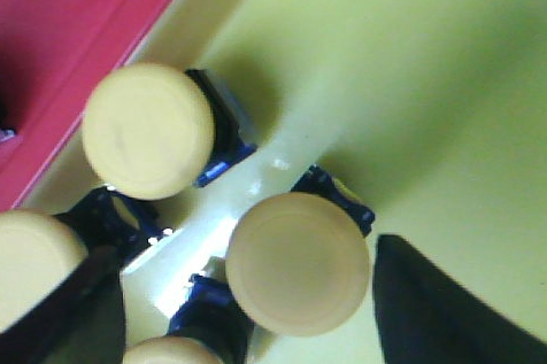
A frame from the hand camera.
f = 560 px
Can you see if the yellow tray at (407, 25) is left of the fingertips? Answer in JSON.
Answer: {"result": false}
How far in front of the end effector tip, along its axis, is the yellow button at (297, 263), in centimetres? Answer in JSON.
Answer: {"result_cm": 2.5}
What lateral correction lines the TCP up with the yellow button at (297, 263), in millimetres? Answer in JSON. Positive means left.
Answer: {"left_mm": -12}
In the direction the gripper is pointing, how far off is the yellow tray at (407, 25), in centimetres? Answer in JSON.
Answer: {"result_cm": 11.3}
